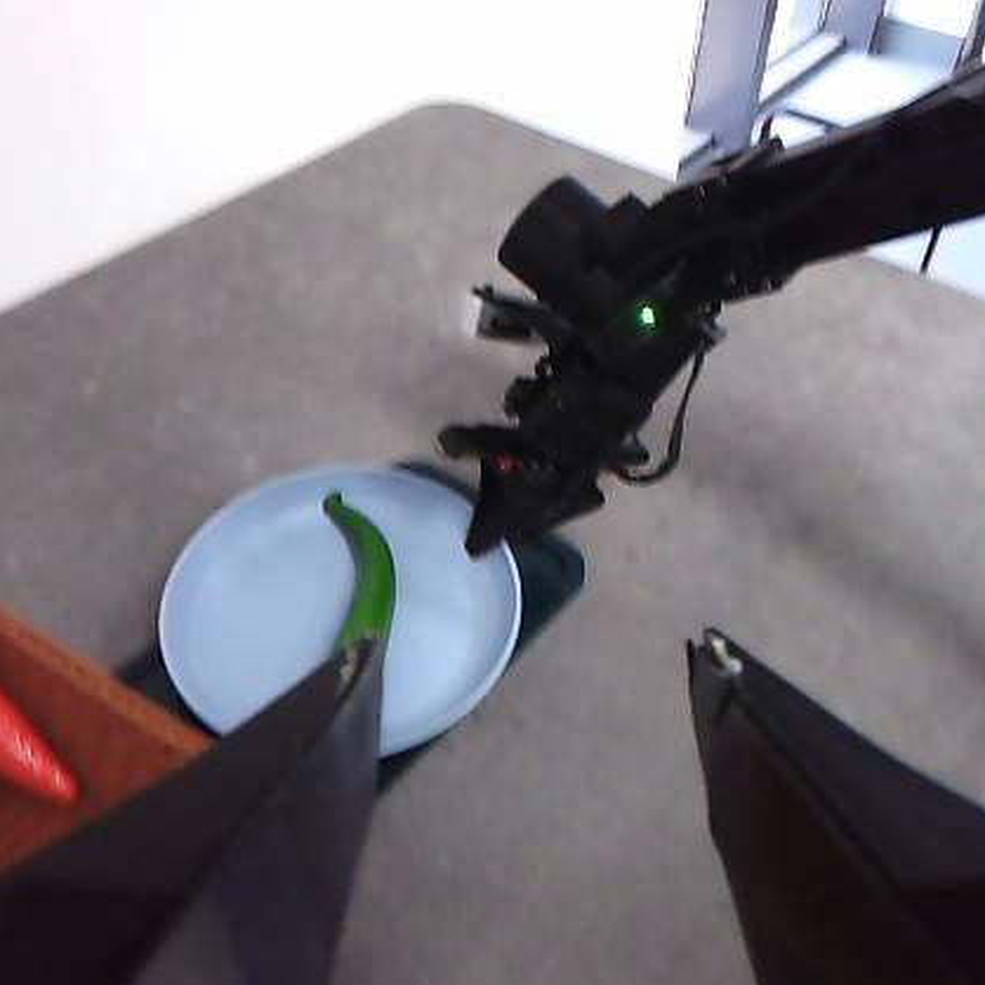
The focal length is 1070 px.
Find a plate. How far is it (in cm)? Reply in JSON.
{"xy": [258, 590], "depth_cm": 65.6}
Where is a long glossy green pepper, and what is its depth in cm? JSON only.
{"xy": [368, 616], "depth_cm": 63.8}
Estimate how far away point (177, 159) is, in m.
0.934
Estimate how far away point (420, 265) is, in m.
0.941
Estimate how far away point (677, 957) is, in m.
0.509
